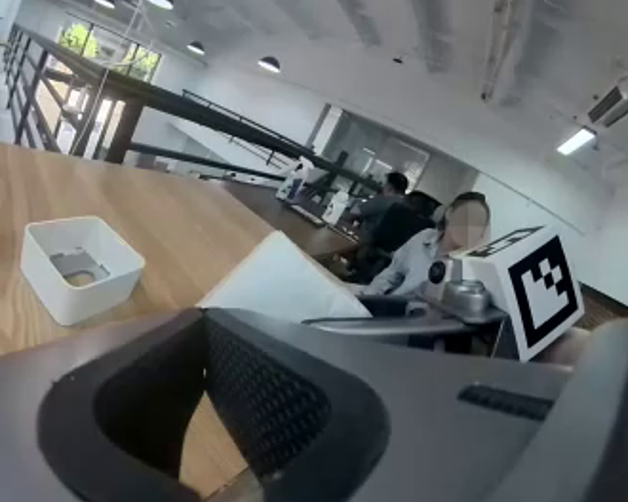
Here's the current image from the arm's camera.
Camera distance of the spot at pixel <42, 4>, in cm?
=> ~227.7 cm
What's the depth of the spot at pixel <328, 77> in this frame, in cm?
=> ~510.5 cm
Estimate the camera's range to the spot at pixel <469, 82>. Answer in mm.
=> ~4745 mm
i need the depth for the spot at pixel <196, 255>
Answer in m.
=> ~0.573 m
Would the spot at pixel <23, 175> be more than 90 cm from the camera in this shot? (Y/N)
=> N
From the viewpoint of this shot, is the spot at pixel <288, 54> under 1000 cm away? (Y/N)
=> Y
